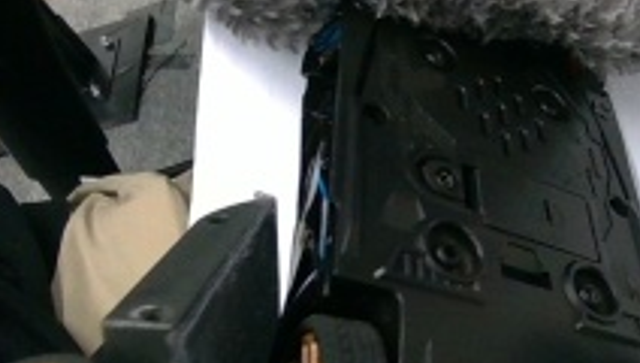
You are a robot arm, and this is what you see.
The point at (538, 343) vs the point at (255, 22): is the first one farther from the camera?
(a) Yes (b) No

b

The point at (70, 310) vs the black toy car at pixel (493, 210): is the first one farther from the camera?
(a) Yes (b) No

a

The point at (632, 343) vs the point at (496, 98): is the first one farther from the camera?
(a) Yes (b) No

b

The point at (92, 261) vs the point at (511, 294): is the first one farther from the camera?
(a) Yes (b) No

a

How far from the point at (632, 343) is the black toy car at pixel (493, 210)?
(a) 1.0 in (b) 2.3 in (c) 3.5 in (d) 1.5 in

a

